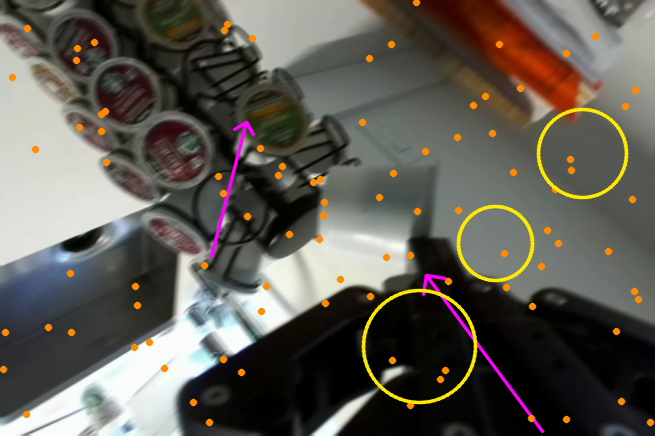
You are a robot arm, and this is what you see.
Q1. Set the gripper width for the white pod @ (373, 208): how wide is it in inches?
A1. roughly 1.8in

